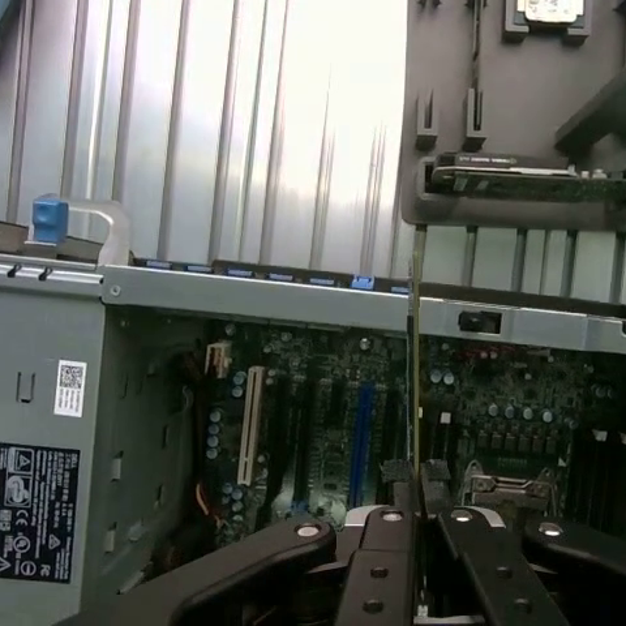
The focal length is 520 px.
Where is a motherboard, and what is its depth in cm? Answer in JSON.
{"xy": [308, 411], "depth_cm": 38.6}
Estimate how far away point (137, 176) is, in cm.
39.5
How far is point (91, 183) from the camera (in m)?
0.394
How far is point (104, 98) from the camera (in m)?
0.394
